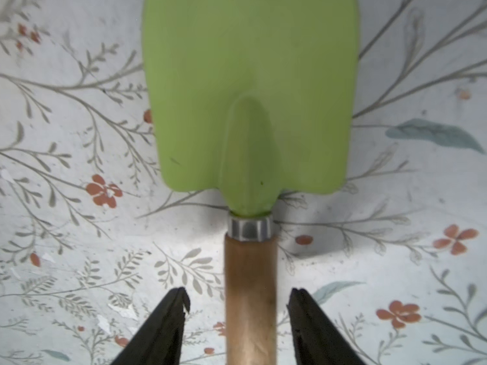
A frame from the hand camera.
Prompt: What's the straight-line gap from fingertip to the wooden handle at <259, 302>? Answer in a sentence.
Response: The gap between the jaw tips and the wooden handle at <259, 302> is about 1.0 centimetres.

